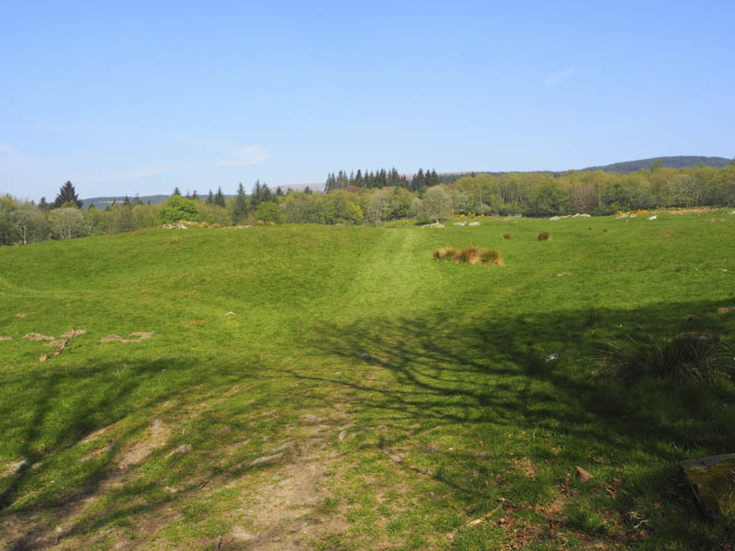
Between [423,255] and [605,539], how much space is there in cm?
3424

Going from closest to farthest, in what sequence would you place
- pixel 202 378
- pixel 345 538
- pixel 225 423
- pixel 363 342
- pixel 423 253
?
pixel 345 538, pixel 225 423, pixel 202 378, pixel 363 342, pixel 423 253

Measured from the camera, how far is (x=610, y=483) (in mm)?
5520

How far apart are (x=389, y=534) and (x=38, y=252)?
46.6 m

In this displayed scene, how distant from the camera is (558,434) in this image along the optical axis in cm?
704

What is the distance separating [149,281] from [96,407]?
811 inches

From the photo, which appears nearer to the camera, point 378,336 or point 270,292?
point 378,336

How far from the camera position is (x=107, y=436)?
910 cm

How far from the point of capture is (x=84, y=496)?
6.94 meters

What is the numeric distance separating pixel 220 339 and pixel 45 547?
42.2 ft

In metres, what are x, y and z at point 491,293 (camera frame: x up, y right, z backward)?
(-1.06, 7.39, -23.05)

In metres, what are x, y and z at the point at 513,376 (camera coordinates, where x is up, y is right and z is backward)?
(-2.67, 3.86, -10.30)

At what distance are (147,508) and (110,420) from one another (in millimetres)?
4628

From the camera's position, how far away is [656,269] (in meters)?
20.9

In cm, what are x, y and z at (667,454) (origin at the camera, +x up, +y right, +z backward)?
(-267, 448, -580)

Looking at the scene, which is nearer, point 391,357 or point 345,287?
point 391,357

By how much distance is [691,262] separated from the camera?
21.7m

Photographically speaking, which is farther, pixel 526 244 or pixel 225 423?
pixel 526 244

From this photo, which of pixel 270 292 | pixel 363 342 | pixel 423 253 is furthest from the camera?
pixel 423 253

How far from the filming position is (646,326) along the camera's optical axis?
11.5 meters

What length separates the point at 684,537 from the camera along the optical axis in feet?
14.3

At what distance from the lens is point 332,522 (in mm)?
5551

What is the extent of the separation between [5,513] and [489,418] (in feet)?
28.8
